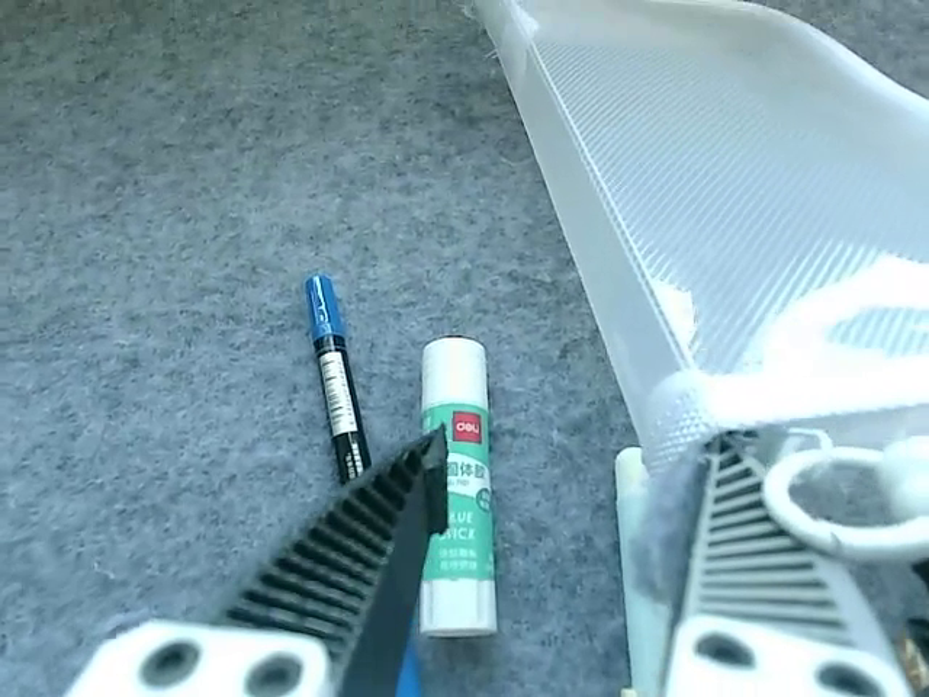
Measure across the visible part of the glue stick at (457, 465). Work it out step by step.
True size: about 8.5 cm
Opposite edges: (457, 337), (457, 636)
Size in pixels = 636 - 337 = 299 px
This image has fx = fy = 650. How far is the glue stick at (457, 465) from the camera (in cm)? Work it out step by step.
Depth = focal length * true size / size in pixels = 650 * 8.5 / 299 = 18.5 cm
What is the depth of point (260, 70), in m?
0.304
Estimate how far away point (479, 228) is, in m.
0.250
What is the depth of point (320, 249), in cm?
25.2
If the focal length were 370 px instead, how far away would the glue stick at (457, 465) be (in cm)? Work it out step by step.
Depth = focal length * true size / size in pixels = 370 * 8.5 / 299 = 10.5 cm
